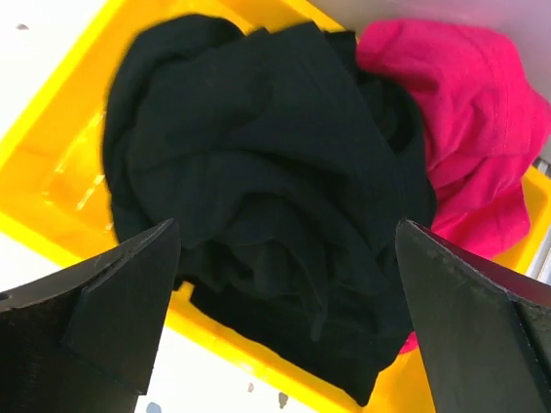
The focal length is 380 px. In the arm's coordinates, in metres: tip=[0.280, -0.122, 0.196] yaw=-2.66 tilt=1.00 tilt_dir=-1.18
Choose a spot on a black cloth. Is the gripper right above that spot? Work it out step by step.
Black cloth: at (281, 154)
Spot straight below the gripper: (276, 230)
Offset right in the image ≈ 0.002 m
Offset up in the image ≈ 0.038 m
Image right, in the arm's axes = (cos(yaw), sin(yaw)) = (cos(-2.66), sin(-2.66)) = (-0.886, -0.463)
Image up, in the arm's axes = (-sin(yaw), cos(yaw)) = (0.463, -0.886)
Move = offset right × image right + offset up × image up = 0.002 × (-0.886, -0.463) + 0.038 × (0.463, -0.886) = (0.016, -0.035) m
Target = tip + move = (0.280, -0.122) + (0.016, -0.035) = (0.296, -0.157) m
Length of the move = √(0.016² + (-0.035)²) = 0.038 m
Lined up (within 0.02 m)? 0.038 ≥ 0.02, so no
